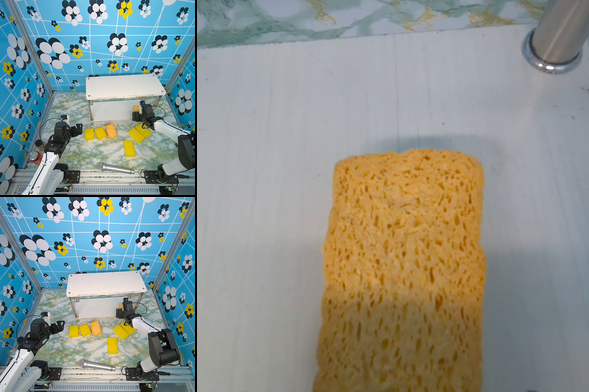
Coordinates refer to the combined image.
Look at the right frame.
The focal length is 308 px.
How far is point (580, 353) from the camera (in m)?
0.120
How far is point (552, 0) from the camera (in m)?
0.146
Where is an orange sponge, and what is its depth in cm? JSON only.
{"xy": [403, 252], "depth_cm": 10.2}
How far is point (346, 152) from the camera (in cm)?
15.3
